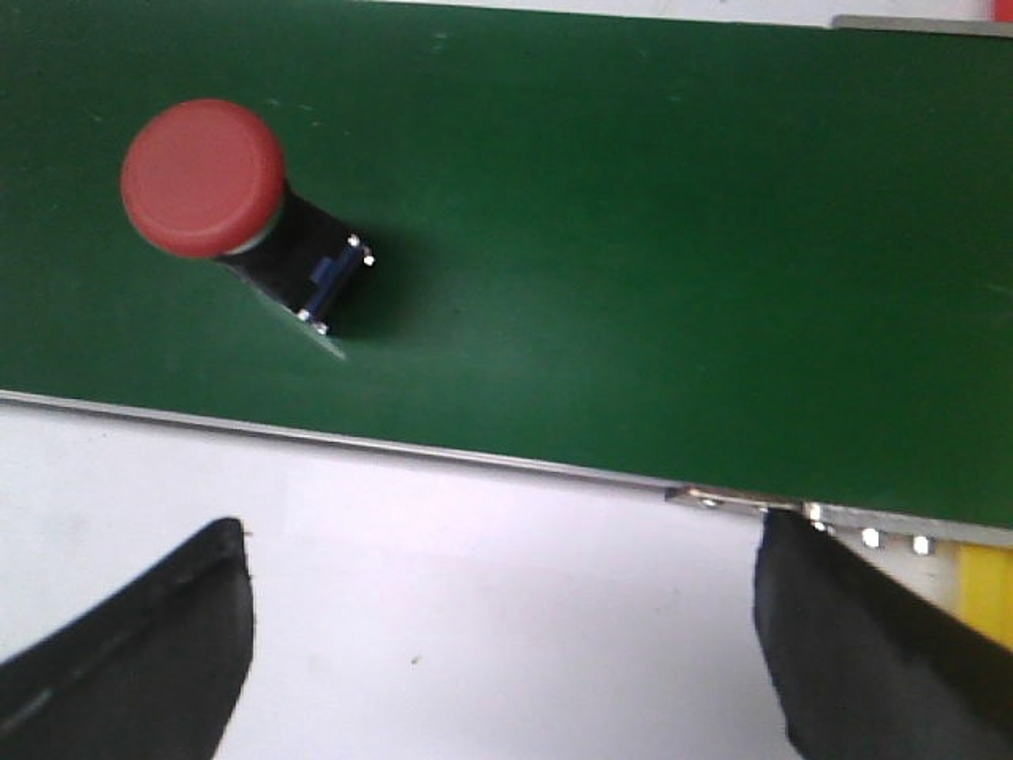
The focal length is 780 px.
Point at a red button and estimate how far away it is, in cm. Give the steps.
Pixel: (201, 181)
Edge pixels: (121, 178), (284, 178)
Span in pixels = 284 - 121 = 163 px
Physical span ≈ 3.6 cm
Distance = focal length · physical span / span in pixels = 780 · 3.6 / 163 = 17.2 cm
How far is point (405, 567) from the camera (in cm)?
29.8
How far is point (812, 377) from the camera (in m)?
0.229
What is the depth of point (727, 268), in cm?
23.8
